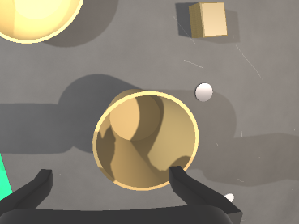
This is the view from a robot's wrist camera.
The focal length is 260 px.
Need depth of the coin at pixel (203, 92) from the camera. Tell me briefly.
Depth: 29.8 cm.

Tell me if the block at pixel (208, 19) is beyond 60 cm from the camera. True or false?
False

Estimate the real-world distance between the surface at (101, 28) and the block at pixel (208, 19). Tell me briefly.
Best guess: 11.2 cm.

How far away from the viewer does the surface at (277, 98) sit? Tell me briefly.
About 32.2 cm from the camera.

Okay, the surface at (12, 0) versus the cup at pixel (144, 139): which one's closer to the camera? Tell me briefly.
Should be the surface at (12, 0).

